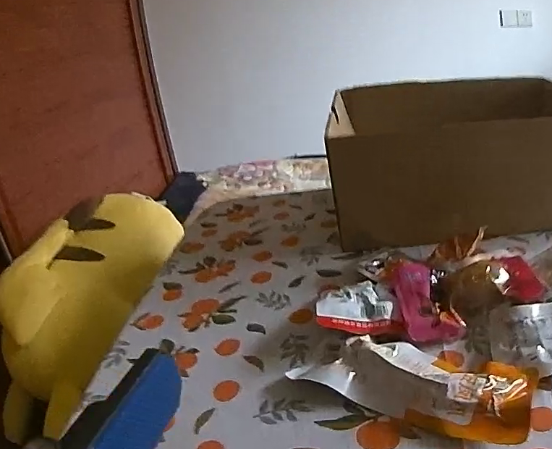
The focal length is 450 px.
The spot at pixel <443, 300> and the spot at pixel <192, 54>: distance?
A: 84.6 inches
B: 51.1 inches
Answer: A
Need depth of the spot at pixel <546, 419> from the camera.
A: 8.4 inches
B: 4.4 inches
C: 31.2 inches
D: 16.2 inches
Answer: A
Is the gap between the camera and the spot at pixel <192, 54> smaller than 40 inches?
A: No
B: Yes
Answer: A
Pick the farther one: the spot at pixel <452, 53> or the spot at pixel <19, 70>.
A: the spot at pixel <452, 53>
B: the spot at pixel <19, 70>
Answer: A
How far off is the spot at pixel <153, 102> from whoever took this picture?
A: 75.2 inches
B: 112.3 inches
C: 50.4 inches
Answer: C
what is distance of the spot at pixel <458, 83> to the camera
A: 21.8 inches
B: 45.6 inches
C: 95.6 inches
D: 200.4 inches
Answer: A
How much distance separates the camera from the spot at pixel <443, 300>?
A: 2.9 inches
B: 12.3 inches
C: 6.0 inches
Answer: B
